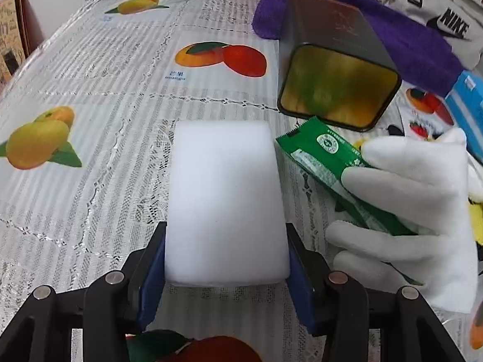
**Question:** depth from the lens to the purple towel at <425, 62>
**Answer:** Estimated at 21.2 cm.

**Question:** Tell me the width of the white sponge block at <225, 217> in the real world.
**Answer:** Approximately 4.9 cm.

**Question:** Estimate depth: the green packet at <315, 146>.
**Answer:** Around 16.1 cm.

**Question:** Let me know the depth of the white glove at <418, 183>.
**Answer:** It's 9.9 cm away.

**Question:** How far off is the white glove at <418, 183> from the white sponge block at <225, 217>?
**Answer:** About 9.7 cm.

